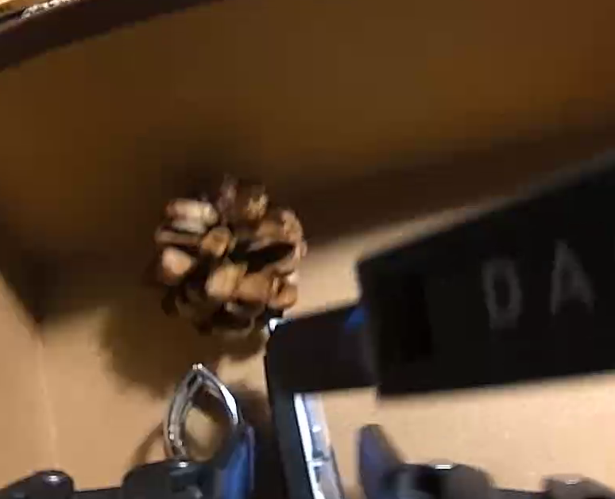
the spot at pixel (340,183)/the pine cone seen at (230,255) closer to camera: the pine cone seen at (230,255)
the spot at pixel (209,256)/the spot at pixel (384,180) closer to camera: the spot at pixel (209,256)
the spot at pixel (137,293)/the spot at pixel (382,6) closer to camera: the spot at pixel (382,6)
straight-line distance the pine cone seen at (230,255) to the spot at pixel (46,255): 7 centimeters
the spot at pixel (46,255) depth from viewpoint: 20 centimeters
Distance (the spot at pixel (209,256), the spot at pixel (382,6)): 9 centimeters
